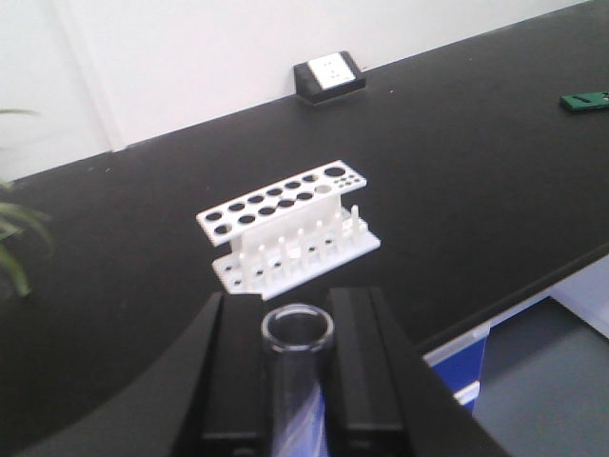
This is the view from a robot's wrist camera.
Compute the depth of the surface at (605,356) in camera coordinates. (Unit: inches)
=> About 54.5 inches.
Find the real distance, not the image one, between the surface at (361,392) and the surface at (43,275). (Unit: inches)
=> About 28.2 inches.
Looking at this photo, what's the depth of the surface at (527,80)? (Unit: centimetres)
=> About 104.6 centimetres.
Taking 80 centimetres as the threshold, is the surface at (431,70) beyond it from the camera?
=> Yes.
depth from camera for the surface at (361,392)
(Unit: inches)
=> About 3.3 inches.
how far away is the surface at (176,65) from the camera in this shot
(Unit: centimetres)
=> About 97.8 centimetres.
